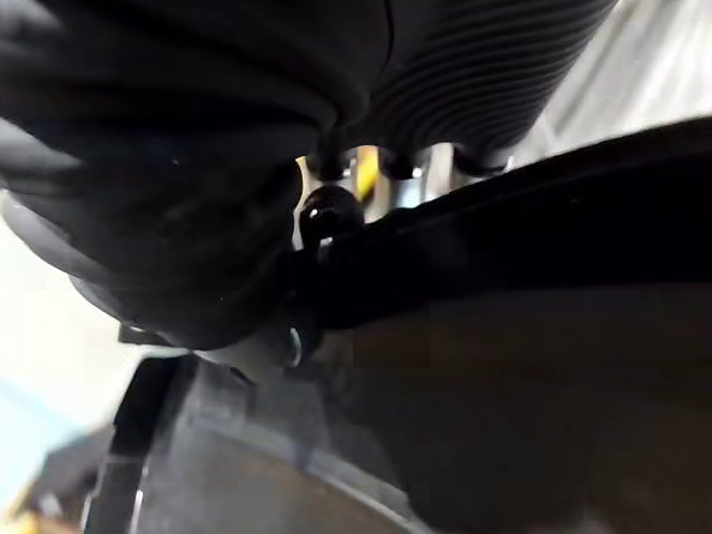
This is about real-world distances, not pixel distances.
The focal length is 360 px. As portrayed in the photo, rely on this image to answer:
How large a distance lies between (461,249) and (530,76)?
0.036m

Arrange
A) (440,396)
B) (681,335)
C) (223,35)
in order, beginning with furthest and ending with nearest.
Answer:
(440,396) > (681,335) > (223,35)

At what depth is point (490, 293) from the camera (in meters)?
0.097

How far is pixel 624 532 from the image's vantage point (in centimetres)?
8.7

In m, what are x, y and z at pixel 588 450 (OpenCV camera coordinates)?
(0.061, 0.048, 0.094)

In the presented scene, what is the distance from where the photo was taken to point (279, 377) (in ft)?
0.499

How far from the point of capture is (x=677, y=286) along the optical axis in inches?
3.29

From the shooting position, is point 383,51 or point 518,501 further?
point 518,501

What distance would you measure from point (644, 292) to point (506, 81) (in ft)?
0.197

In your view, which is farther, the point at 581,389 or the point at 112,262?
the point at 581,389

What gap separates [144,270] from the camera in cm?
5.9

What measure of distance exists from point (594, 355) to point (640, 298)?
0.71 inches

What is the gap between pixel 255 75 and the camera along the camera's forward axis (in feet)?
0.153

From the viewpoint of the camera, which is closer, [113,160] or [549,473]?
[113,160]

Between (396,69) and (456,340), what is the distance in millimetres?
77

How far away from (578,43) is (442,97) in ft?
0.075

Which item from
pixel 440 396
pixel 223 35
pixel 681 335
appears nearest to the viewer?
pixel 223 35

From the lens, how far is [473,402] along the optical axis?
0.112 metres

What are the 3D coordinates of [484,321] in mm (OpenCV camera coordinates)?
(36, 16, 103)

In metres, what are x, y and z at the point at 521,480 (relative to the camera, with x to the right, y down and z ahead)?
(0.048, 0.061, 0.102)

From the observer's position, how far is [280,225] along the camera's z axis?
2.79 inches

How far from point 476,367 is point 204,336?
7.9cm

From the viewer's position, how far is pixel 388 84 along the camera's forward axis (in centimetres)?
6.6
